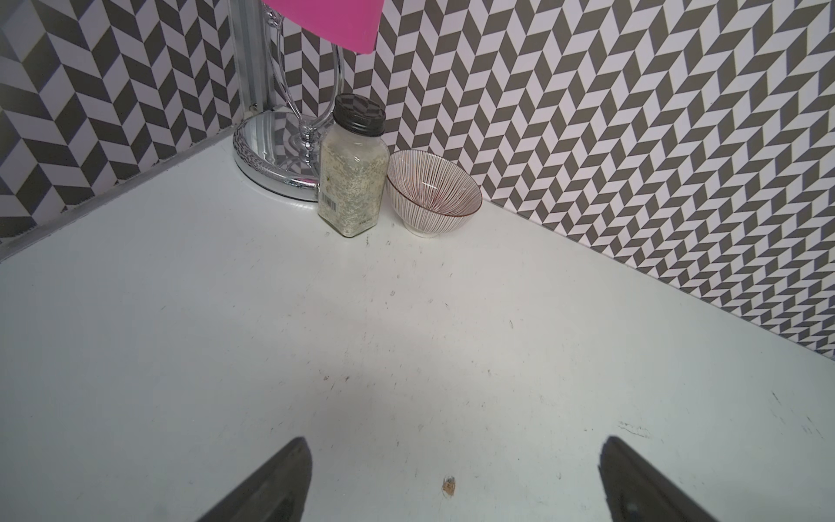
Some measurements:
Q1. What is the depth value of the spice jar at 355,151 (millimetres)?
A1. ~251 mm

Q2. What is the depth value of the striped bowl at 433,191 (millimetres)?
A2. ~375 mm

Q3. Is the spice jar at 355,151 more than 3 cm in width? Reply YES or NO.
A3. YES

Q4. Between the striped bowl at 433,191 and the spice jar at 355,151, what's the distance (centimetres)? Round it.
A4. ~14 cm

